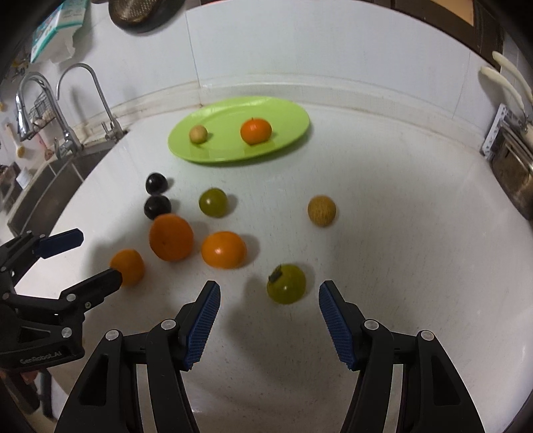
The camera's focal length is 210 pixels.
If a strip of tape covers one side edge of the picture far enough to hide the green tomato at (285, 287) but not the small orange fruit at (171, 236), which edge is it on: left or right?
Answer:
right
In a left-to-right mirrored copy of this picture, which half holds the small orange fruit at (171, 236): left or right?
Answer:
right
